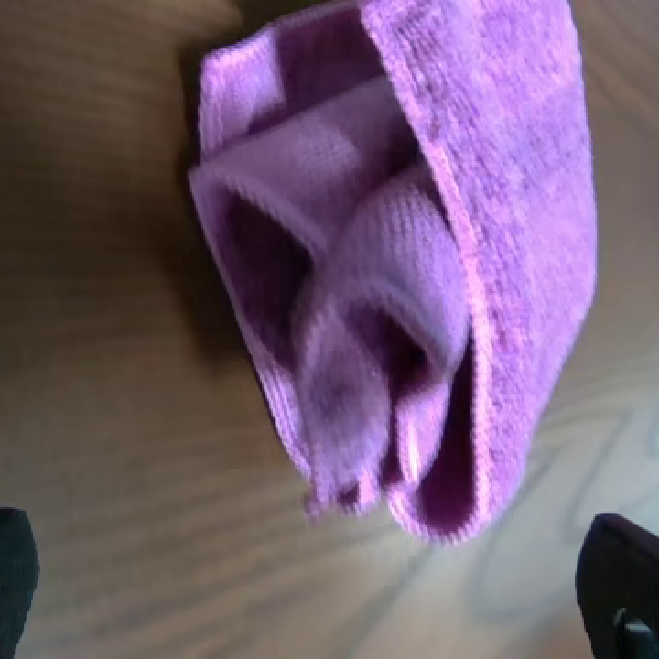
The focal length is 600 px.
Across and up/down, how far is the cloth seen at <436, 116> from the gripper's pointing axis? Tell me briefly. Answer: Move 2.6 cm right and 5.9 cm up.
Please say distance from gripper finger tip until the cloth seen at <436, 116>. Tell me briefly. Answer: Around 7.9 cm, I'd say.
